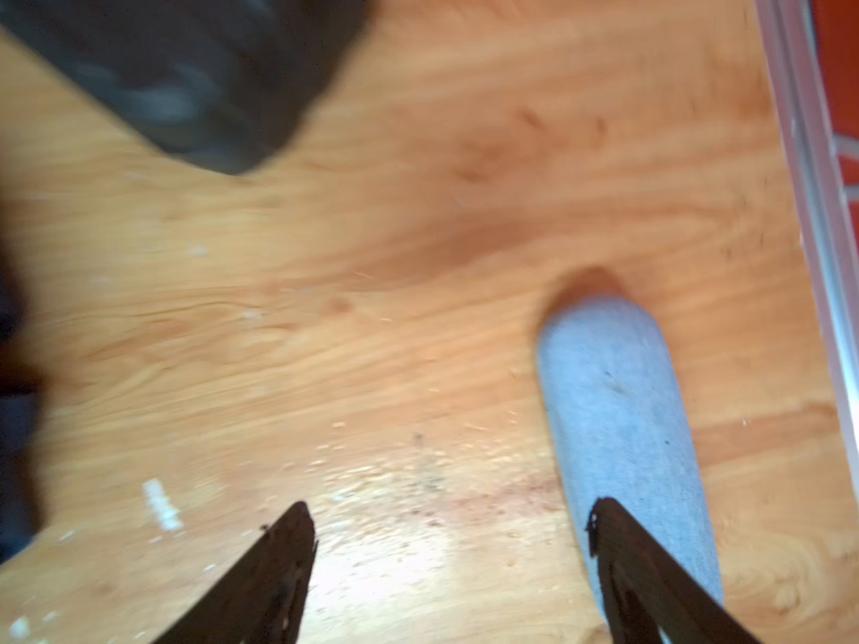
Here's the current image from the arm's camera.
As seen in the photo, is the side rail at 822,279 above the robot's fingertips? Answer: yes
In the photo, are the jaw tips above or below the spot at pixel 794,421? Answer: below
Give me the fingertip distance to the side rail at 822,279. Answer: about 25.4 cm
